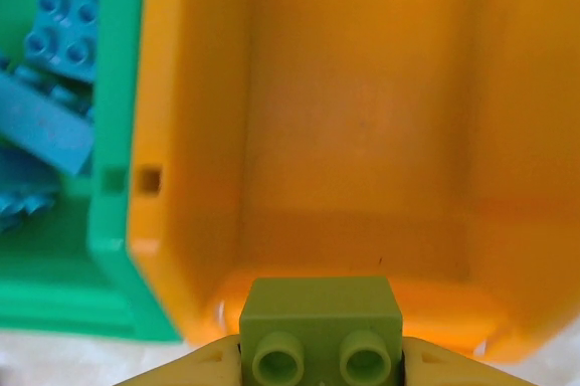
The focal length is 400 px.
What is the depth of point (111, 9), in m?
0.099
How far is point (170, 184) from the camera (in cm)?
9.8
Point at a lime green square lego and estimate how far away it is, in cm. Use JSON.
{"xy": [319, 312], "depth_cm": 7.5}
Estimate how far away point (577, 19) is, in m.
0.107
